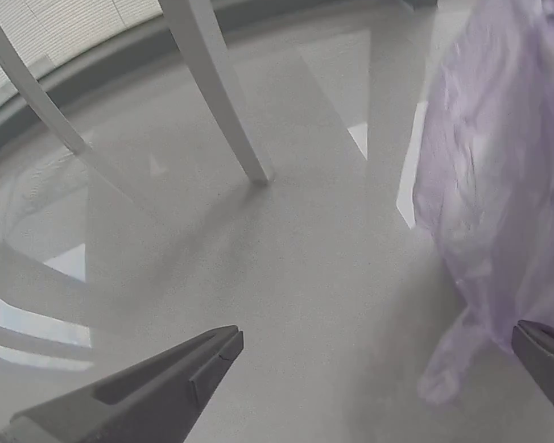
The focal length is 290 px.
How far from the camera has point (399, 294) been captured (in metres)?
0.25

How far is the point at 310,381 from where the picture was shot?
0.24m

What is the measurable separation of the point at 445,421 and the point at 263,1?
67.2cm

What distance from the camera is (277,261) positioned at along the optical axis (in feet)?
0.97

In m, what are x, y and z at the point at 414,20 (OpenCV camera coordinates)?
(0.239, -0.383, 0.435)

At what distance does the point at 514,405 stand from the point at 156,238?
0.39m

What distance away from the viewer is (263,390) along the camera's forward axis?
248 millimetres

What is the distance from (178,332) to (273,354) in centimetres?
9.5

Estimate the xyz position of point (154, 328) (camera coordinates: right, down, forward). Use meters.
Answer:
(-0.125, 0.106, 0.295)

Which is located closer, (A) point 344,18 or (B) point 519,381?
(B) point 519,381

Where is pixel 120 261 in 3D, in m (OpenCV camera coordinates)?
(-0.182, 0.048, 0.341)

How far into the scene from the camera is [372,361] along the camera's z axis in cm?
23.4

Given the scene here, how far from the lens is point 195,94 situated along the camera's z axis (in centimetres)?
45.2

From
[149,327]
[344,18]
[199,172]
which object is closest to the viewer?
[149,327]

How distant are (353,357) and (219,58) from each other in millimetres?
265

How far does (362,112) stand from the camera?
355 millimetres

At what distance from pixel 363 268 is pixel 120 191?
0.33 meters

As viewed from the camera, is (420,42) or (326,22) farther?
(326,22)

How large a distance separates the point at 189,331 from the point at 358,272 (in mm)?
170

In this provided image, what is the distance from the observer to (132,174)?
402 mm

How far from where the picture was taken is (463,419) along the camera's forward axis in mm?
189

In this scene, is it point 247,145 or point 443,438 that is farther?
point 247,145

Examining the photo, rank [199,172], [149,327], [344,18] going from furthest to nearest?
[344,18] → [199,172] → [149,327]
